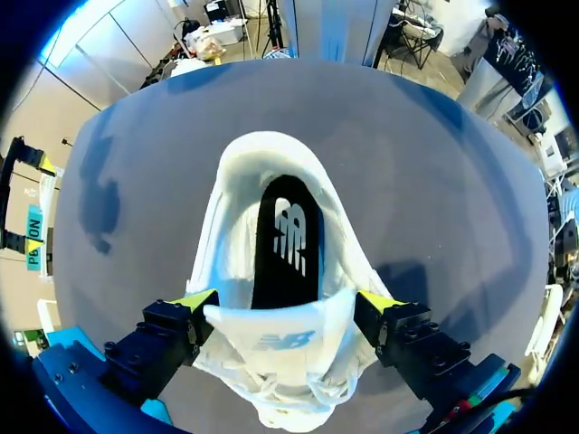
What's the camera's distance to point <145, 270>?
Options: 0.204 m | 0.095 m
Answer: 0.204 m
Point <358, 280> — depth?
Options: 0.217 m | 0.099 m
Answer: 0.099 m
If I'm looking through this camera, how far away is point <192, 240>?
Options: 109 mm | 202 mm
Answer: 202 mm
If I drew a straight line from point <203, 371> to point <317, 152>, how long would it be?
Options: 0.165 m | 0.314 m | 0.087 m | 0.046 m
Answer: 0.314 m
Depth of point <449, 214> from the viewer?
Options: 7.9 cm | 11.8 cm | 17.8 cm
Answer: 17.8 cm
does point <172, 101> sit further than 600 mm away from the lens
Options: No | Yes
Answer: No
